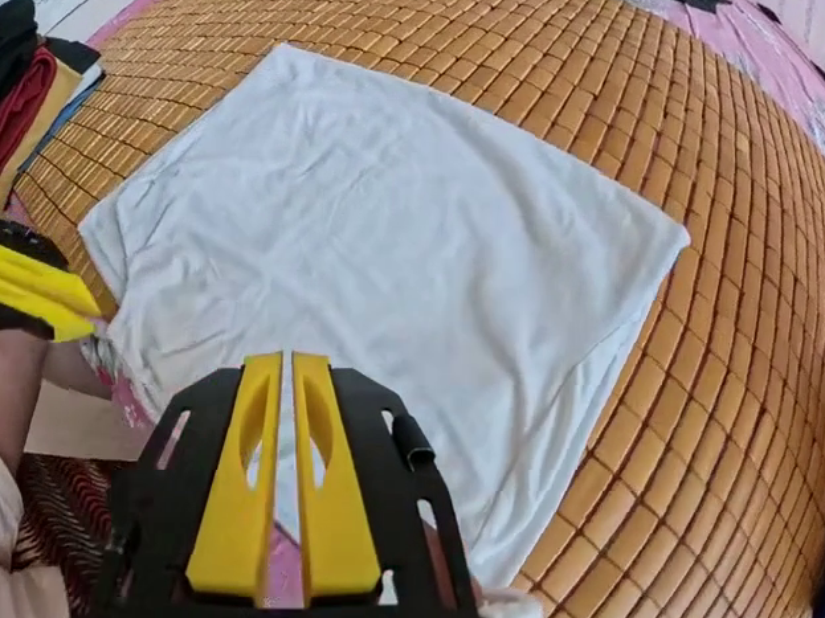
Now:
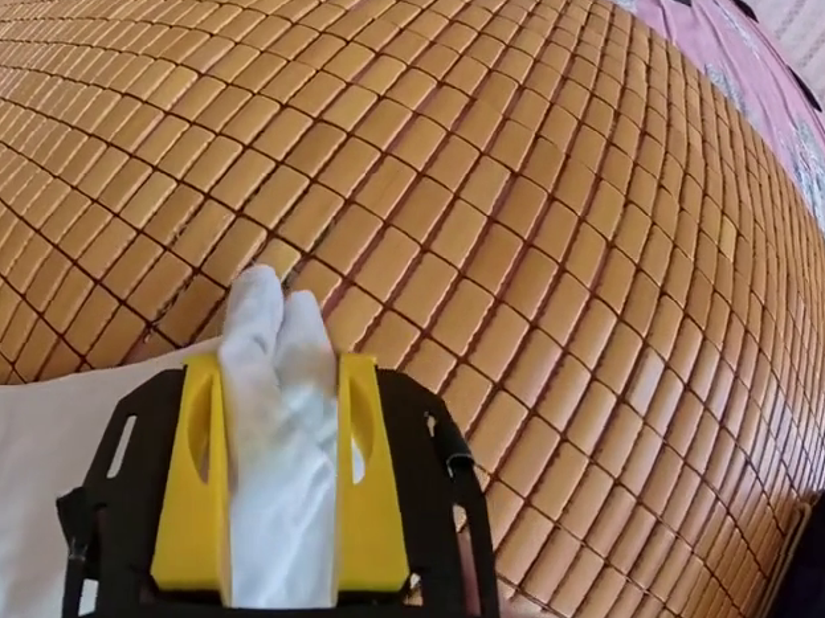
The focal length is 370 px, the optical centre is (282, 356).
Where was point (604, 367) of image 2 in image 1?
[668, 190]
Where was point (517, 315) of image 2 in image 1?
[609, 158]
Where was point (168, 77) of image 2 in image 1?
[375, 42]
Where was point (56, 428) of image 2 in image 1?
[321, 201]
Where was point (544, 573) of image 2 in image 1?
[672, 301]
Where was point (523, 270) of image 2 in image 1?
[607, 139]
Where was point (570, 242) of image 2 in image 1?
[631, 130]
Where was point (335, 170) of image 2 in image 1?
[494, 88]
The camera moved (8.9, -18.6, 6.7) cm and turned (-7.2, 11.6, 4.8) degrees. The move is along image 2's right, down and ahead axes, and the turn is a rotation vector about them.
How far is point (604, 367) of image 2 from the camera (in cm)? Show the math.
Same point in image 1: (668, 190)
Lens distortion: too large to triangulate
Depth ≈ 14.8 cm
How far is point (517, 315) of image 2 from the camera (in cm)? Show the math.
Same point in image 1: (609, 158)
Lens distortion: too large to triangulate
Depth ≈ 15.9 cm
